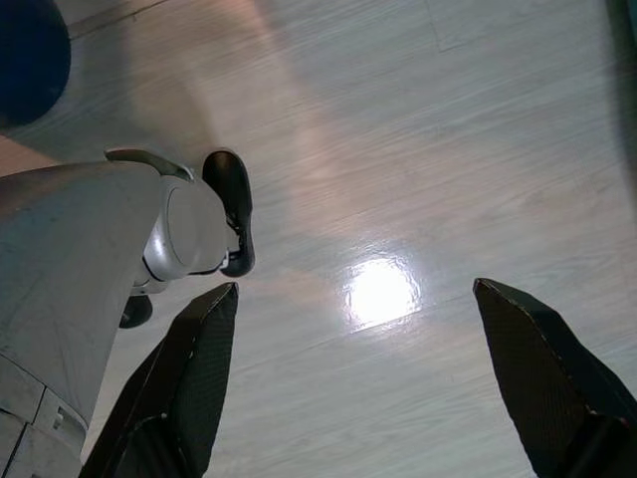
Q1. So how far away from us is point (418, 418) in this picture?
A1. 66.3 centimetres

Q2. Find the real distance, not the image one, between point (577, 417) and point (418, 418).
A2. 66.7 centimetres

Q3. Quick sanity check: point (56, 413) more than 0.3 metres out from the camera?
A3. no

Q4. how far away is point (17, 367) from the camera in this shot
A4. 11.4 centimetres

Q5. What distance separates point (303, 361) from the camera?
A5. 64.8 centimetres

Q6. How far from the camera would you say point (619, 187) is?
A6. 60.9 centimetres

